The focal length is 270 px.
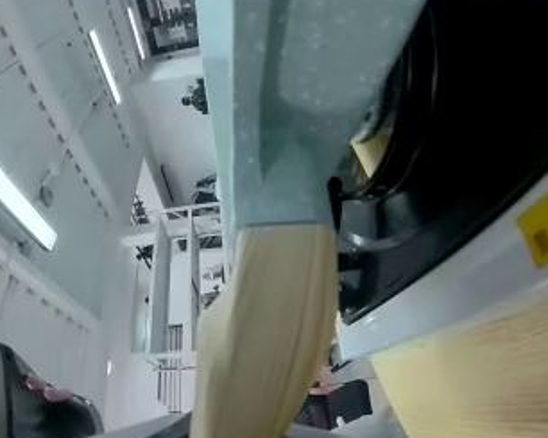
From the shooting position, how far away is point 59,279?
2435 mm

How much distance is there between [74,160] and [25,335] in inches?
99.04

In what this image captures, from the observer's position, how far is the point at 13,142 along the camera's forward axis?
1995mm

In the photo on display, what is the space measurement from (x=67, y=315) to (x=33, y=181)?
1.605 m

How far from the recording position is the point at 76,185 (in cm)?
317.9

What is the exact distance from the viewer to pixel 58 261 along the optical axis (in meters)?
2.480

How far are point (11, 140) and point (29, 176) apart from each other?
1.401 ft

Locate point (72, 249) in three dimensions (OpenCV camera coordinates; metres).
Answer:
(-2.529, 0.277, 2.826)

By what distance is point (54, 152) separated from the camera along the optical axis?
2.736 meters

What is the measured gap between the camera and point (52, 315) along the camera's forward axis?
2.150 meters

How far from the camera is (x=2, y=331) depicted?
1415mm

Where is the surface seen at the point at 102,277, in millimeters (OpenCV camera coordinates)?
(-2564, 805, 3472)

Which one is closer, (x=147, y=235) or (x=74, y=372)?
(x=74, y=372)

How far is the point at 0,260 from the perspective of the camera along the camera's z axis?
155.2cm

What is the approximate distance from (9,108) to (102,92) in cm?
265.8

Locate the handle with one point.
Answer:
(253, 353)
